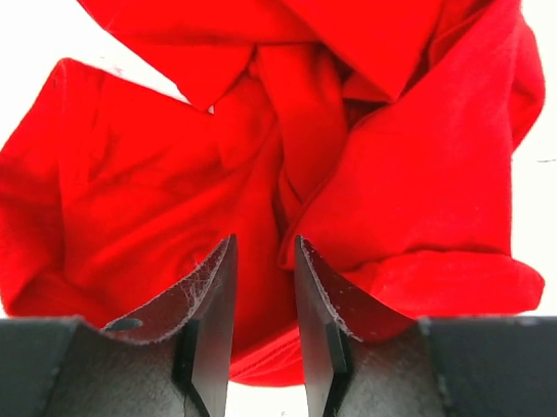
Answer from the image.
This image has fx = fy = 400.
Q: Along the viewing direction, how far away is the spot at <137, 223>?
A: 0.18 m
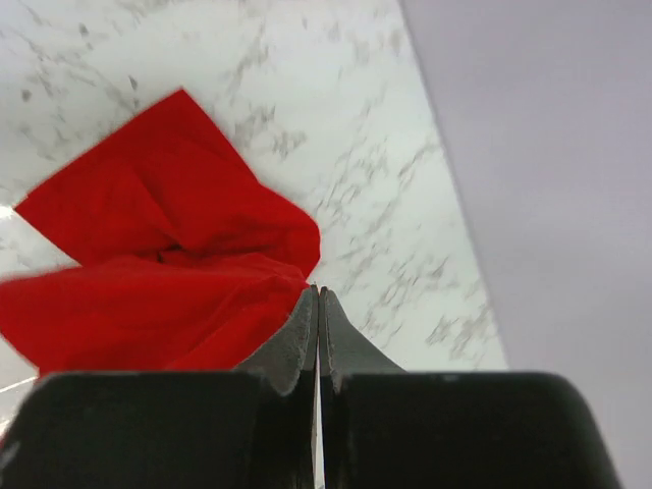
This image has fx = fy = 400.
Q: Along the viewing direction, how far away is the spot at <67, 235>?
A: 0.35 m
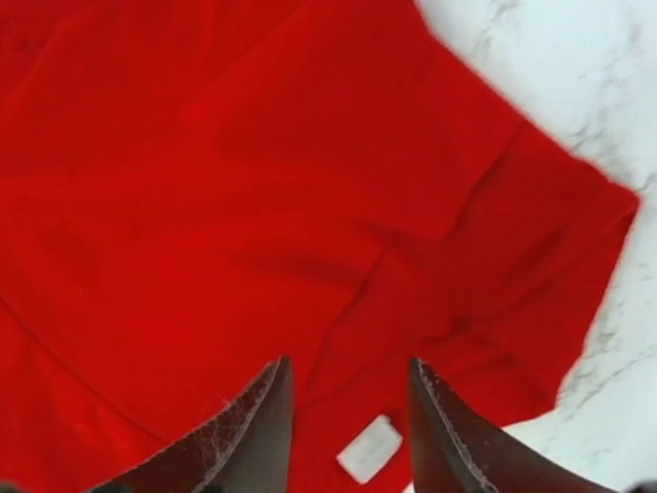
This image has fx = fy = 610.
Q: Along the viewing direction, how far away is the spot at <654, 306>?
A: 0.26 m
